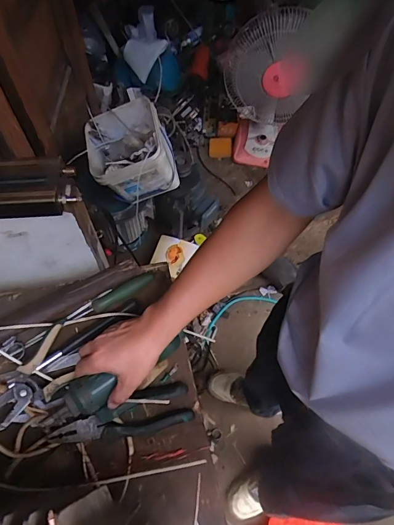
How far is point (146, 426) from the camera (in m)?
0.50
